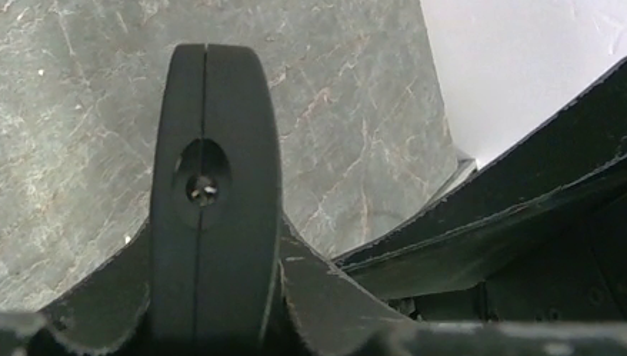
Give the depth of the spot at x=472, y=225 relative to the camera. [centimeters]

Approx. 17.2 centimeters

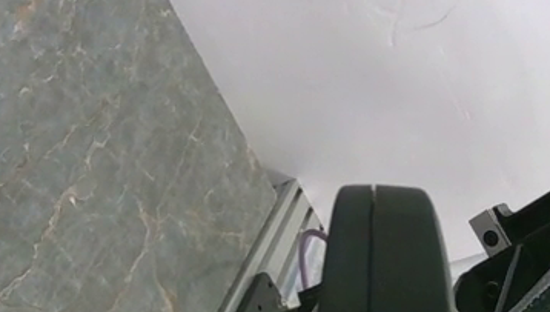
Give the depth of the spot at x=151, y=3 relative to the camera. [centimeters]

Approx. 69.5 centimeters

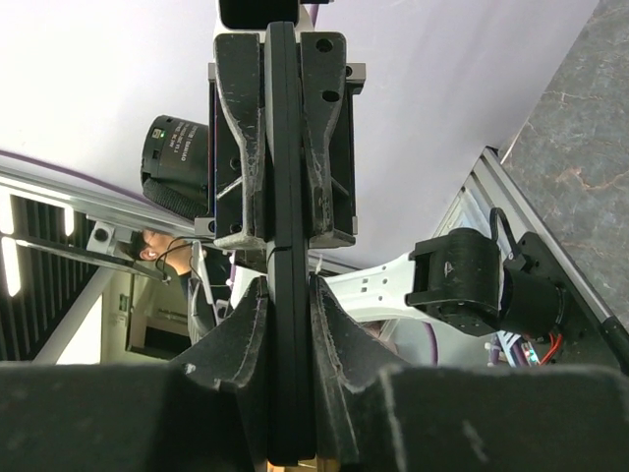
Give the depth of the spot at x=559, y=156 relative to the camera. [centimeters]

Approx. 49.6 centimeters

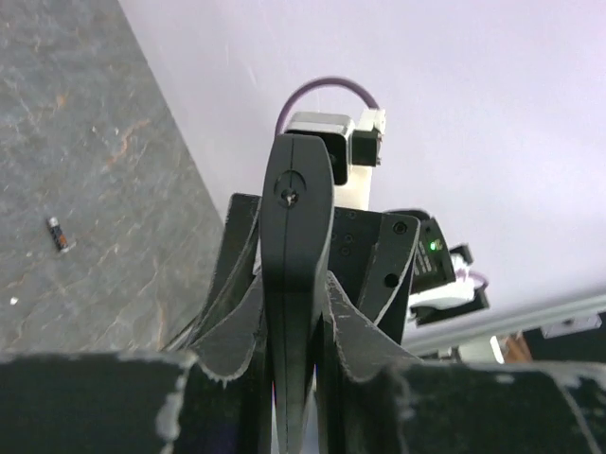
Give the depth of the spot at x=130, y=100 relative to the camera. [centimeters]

Approx. 69.9 centimeters

